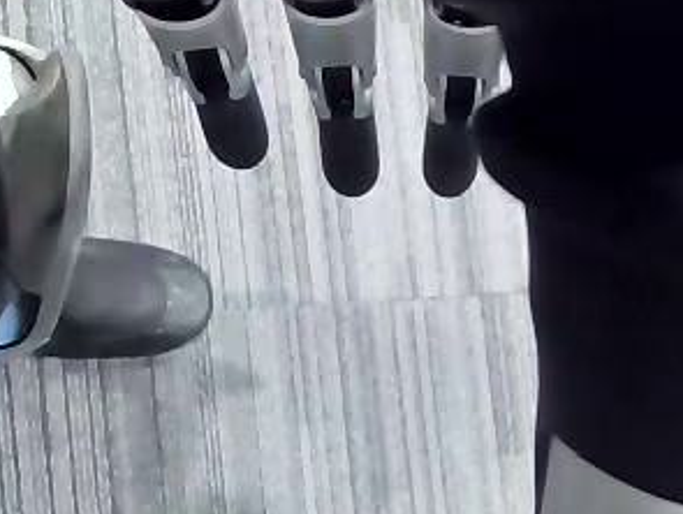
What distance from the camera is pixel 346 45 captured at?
142mm

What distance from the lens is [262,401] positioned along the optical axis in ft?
1.524

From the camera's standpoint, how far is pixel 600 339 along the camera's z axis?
2.47 inches

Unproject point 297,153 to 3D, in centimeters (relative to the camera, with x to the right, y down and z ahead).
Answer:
(-2.8, -6.9, 49.3)

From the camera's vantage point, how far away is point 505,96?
7.0 centimetres

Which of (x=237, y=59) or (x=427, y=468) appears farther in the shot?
(x=427, y=468)

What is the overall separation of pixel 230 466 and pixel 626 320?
42.5 centimetres

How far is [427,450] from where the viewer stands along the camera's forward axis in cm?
48.3

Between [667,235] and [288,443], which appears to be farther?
[288,443]

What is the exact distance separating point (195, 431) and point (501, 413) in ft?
0.686

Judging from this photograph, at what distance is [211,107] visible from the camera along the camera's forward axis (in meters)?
0.161

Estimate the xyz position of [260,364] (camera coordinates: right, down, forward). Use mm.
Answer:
(-50, 70, 468)

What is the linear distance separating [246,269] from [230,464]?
0.405 feet

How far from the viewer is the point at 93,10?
476 millimetres

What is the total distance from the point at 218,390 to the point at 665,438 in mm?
417

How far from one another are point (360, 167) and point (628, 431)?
12.6 centimetres

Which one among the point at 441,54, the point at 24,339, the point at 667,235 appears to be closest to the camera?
the point at 667,235

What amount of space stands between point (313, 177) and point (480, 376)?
185 mm

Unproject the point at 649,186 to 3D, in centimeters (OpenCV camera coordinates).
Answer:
(2.5, -0.6, 5.3)

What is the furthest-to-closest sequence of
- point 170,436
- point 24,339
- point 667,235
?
point 170,436 → point 24,339 → point 667,235

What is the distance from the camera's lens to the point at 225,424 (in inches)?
18.03

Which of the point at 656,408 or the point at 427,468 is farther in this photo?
the point at 427,468

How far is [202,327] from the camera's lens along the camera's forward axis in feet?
1.484
